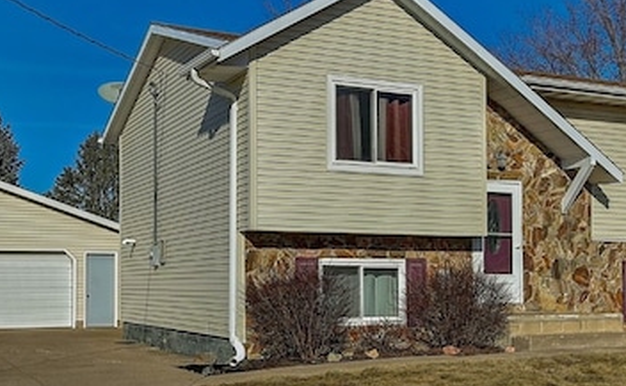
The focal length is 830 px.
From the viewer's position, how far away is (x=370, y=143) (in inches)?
518

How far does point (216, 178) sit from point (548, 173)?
6392 millimetres

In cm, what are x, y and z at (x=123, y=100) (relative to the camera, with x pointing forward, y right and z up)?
(1779, -407, 198)

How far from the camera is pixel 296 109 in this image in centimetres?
1254

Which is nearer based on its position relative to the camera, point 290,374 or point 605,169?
point 290,374

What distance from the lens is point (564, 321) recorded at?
13.7 metres

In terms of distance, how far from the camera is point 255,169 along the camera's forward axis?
12076mm

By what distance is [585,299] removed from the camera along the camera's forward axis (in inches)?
615

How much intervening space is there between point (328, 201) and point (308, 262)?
99 centimetres

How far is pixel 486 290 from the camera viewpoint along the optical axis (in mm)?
13501

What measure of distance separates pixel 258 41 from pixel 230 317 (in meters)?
4.11

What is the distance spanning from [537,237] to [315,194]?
4.99 metres

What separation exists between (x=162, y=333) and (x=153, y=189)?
2.92 metres

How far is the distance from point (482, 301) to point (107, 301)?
1331 cm

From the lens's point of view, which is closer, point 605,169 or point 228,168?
point 228,168

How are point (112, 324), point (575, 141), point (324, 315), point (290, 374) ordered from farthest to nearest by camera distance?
point (112, 324), point (575, 141), point (324, 315), point (290, 374)

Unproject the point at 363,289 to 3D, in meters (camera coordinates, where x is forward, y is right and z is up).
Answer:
(13.29, 0.82, -1.55)

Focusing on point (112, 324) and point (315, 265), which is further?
point (112, 324)

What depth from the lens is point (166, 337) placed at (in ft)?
50.0

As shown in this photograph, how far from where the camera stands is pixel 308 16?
12643 mm

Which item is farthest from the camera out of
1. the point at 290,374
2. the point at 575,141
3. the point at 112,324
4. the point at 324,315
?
the point at 112,324

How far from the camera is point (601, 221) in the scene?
1596 cm

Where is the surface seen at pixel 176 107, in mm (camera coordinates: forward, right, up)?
(15156, -2491, 1556)
